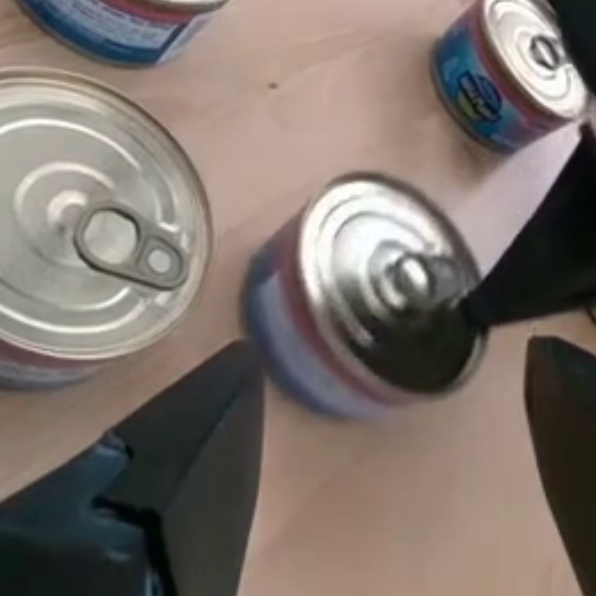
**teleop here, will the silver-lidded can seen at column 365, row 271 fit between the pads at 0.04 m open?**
no

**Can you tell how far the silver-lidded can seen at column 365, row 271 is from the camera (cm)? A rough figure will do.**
about 26 cm

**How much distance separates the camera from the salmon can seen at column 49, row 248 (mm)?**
about 198 mm

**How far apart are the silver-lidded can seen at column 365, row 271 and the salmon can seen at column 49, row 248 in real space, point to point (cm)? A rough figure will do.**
about 11 cm

